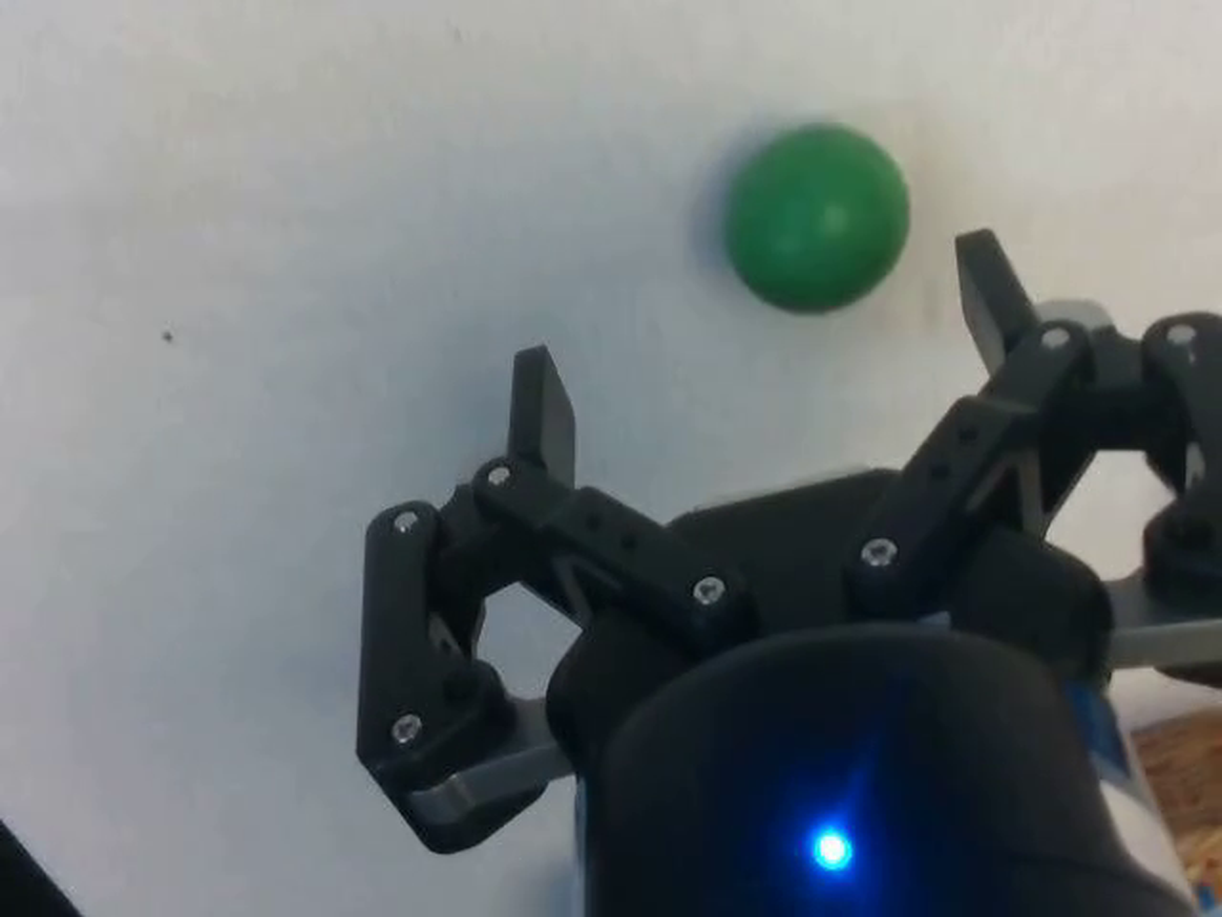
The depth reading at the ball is ten inches.
